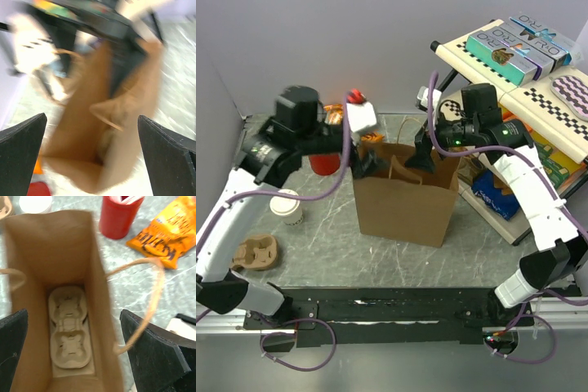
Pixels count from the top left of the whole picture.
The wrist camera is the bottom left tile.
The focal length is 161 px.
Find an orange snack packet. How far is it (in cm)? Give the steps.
Pixel: (168, 226)
Edges: (156, 216), (187, 251)
Size in the image = sqrt((187 - 156)**2 + (251 - 216)**2) = 47 px
True size ~ 15.2 cm
Depth = focal length * true size / size in the image = 161 * 15.2 / 47 = 52.1 cm
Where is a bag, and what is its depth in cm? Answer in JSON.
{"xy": [64, 249], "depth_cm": 27.7}
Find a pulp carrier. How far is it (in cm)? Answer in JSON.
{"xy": [68, 330], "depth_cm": 43.4}
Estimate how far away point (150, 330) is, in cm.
9.2
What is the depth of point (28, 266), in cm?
29.5
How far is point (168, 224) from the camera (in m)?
0.514
